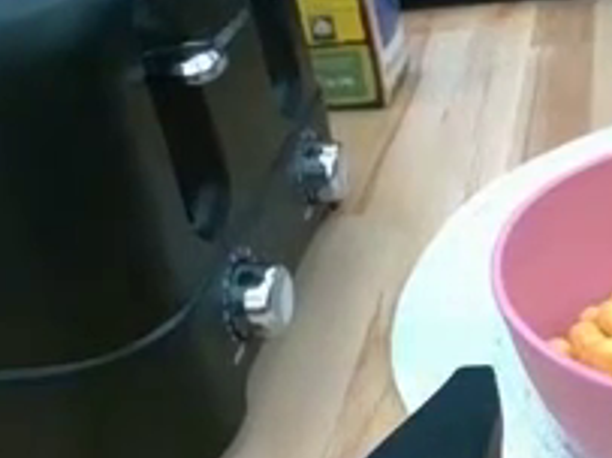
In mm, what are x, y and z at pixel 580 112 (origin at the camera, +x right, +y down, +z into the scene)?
(157, -67, 543)

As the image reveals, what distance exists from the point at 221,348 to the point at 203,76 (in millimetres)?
94

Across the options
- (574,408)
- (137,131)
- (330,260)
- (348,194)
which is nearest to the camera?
(574,408)

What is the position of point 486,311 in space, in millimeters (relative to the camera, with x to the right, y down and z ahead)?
(75, 34, 395)

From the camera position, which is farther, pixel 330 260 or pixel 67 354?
pixel 330 260

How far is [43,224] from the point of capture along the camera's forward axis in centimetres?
29.5

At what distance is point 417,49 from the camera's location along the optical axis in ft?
2.237

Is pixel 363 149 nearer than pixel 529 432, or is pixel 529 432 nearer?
pixel 529 432

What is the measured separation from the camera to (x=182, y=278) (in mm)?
329

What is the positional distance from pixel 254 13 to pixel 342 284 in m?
0.122

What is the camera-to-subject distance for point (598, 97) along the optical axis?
1.834ft

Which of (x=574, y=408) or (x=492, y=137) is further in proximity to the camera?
(x=492, y=137)

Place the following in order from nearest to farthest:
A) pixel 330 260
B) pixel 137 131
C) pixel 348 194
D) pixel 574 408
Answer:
pixel 574 408 → pixel 137 131 → pixel 330 260 → pixel 348 194

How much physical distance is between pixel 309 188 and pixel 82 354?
16.2 cm

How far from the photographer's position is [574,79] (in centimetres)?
58.8

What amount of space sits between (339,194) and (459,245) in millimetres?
62

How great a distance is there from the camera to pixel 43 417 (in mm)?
324

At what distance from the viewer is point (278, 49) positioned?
0.428 metres

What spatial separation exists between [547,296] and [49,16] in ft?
0.565

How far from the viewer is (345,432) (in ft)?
1.156

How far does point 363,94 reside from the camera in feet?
1.974

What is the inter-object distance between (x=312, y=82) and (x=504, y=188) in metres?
0.109

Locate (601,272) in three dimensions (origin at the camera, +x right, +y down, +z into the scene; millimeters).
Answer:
(104, 15, 333)
